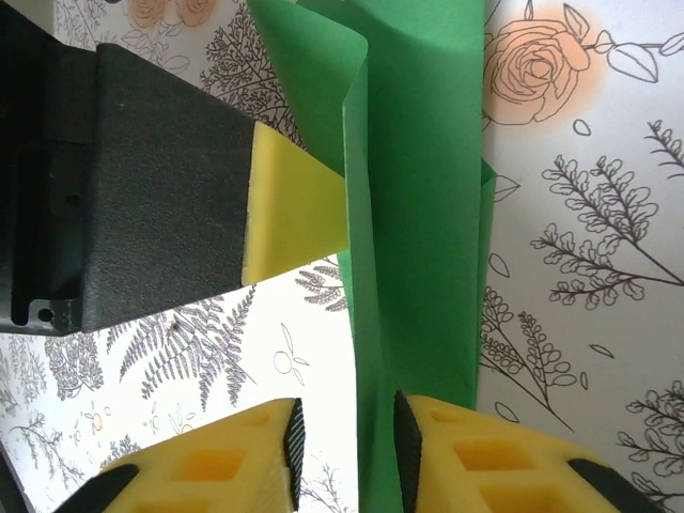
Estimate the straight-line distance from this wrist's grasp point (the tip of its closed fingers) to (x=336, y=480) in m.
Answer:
0.054

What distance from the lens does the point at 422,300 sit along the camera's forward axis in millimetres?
113

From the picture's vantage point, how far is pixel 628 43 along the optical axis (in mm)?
91

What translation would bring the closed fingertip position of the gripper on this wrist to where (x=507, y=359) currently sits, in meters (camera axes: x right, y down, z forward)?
(0.039, -0.010, 0.011)

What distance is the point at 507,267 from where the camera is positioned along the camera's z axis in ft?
0.343

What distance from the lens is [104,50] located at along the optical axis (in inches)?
3.18

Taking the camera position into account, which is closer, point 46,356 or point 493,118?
point 493,118

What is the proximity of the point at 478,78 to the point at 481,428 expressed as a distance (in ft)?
0.269

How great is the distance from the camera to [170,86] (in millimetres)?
84

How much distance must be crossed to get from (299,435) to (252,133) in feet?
0.214

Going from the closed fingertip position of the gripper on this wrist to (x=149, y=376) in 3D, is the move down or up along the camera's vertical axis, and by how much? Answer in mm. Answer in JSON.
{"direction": "down", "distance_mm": 21}

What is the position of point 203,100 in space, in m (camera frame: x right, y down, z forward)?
(-0.029, -0.032, 0.085)

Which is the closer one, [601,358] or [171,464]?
[171,464]

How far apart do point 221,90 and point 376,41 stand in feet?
0.254

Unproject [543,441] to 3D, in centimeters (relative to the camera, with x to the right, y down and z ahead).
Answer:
(3.3, 3.1, 6.8)

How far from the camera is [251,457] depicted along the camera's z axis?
0.219 ft

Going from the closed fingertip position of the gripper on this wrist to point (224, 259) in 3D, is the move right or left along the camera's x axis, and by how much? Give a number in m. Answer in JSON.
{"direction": "left", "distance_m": 0.027}

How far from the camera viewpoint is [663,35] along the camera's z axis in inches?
3.43

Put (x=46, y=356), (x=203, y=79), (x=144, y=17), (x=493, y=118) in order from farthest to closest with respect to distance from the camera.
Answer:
(x=46, y=356), (x=144, y=17), (x=203, y=79), (x=493, y=118)

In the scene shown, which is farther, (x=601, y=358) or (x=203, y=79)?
(x=203, y=79)

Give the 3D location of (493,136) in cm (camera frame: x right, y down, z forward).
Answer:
(3.8, -3.1, 10.7)

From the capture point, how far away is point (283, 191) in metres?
0.091

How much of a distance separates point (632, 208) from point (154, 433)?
20.4 centimetres

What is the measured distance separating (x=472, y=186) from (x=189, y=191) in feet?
0.221

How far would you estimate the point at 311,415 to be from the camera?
140 millimetres

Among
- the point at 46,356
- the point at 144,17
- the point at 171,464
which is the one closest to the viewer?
the point at 171,464
